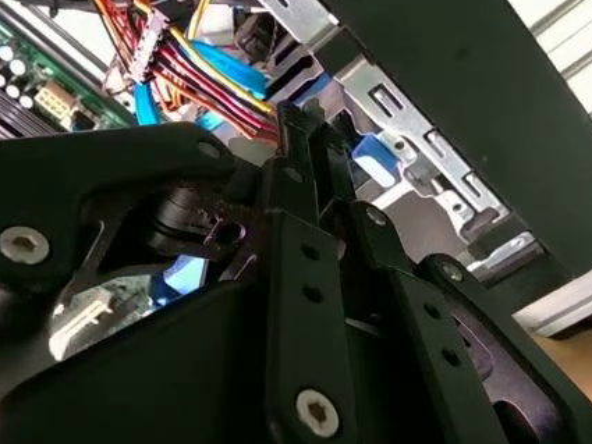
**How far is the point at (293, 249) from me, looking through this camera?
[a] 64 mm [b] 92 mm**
b

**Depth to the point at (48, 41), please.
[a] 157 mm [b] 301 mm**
b

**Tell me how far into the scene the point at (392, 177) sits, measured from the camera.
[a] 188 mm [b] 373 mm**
a

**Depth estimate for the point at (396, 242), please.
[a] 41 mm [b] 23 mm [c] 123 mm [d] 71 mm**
c

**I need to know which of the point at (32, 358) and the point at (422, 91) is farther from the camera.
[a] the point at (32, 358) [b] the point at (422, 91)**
b

